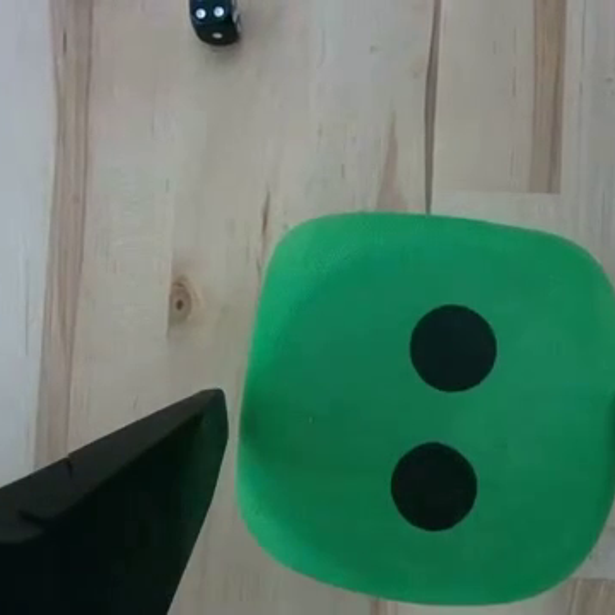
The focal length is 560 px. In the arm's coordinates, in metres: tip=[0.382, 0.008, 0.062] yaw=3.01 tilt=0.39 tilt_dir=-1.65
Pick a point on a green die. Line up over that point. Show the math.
Green die: at (436, 378)
Going straight down, the gripper lands at: (426, 408)
Offset right in the picture ≈ 0.002 m
Offset up in the picture ≈ 0.006 m
Picture right, in the arm's axes = (cos(yaw), sin(yaw)) = (cos(3.01), sin(3.01)) = (-0.991, 0.131)
Picture up, in the arm's axes = (-sin(yaw), cos(yaw)) = (-0.131, -0.991)
Move = offset right · picture right + offset up · picture up = 0.002 · (-0.991, 0.131) + 0.006 · (-0.131, -0.991) = (-0.003, -0.006) m
New position = tip + move = (0.382, 0.008) + (-0.003, -0.006) = (0.379, 0.002) m
Length of the move = √((-0.003)² + (-0.006)²) = 0.007 m
Lined up before the move (within 0.02 m)? 0.007 < 0.02, so yes
